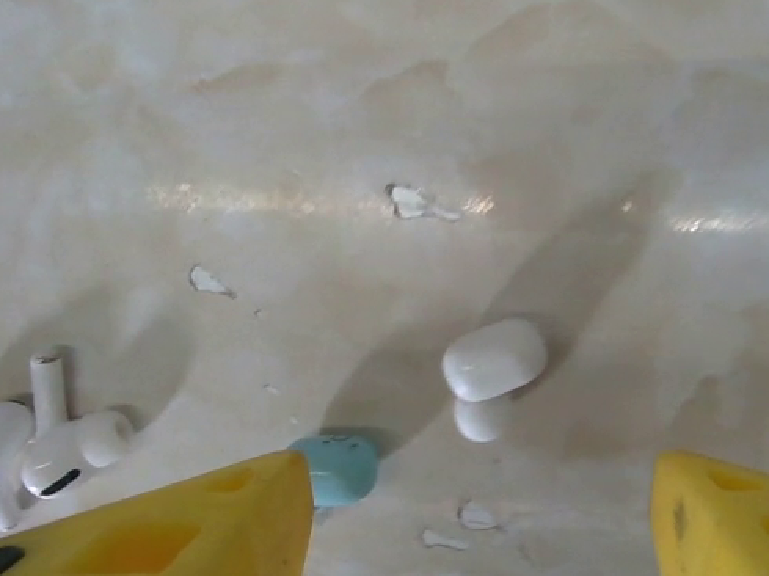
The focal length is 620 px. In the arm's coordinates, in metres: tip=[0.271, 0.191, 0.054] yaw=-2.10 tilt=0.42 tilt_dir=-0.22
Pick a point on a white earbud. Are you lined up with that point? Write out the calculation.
White earbud: at (66, 451)
Going straight down, the gripper lands at: (505, 400)
Error right in the image ≈ -0.100 m
Error up in the image ≈ -0.013 m
Image right, in the arm's axes = (cos(yaw), sin(yaw)) = (cos(-2.10), sin(-2.10)) = (-0.505, -0.863)
Image up, in the arm's axes = (-sin(yaw), cos(yaw)) = (0.863, -0.505)
Move = error right × image right + error up × image up = -0.100 × (-0.505, -0.863) + (-0.013) × (0.863, -0.505) = (0.039, 0.093) m
New position = tip + move = (0.271, 0.191) + (0.039, 0.093) = (0.310, 0.284) m
Distance to move = √(0.039² + 0.093²) = 0.101 m
Lined up (within 0.02 m)? 0.101 ≥ 0.02, so no
